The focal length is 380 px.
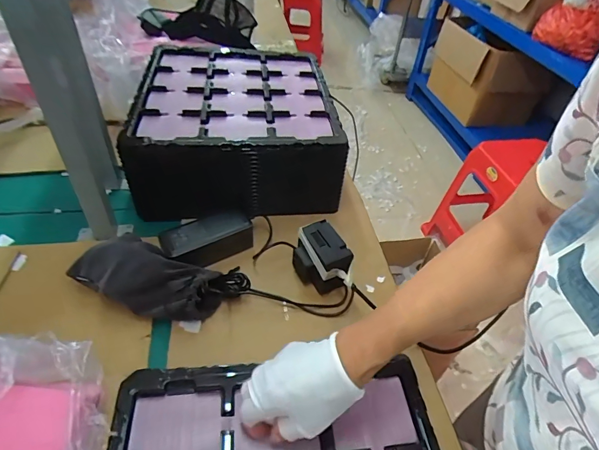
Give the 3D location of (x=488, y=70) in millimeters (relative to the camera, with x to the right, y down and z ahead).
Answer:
(861, -701, 1735)

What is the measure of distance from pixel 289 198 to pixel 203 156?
14.7 cm

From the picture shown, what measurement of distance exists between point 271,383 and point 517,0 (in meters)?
1.768

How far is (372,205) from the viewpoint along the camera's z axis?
5.841 ft

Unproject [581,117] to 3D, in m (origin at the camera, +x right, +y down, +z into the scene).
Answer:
(0.185, -0.070, 0.250)

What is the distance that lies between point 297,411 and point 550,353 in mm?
224

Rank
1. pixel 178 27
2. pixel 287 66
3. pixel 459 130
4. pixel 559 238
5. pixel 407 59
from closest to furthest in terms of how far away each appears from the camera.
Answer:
1. pixel 559 238
2. pixel 287 66
3. pixel 178 27
4. pixel 459 130
5. pixel 407 59

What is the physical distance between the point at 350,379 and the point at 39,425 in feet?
0.960

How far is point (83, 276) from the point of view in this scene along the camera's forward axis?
1.649 ft

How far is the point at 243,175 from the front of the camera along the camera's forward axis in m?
0.582

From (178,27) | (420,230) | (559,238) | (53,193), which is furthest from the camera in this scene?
(420,230)

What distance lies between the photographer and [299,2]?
8.463ft

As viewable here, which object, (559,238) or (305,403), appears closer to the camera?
(559,238)

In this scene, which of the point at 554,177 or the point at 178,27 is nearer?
the point at 554,177

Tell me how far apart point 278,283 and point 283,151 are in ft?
0.641

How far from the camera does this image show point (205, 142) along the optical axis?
0.548 m

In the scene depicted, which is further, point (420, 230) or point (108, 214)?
point (420, 230)

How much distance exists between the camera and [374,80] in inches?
101.19

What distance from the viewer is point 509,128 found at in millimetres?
1890

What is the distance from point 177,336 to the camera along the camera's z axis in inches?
19.00

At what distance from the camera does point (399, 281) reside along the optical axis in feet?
3.445

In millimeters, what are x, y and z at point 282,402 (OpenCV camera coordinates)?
(-16, 166, 359)

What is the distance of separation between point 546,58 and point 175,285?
1.892 meters
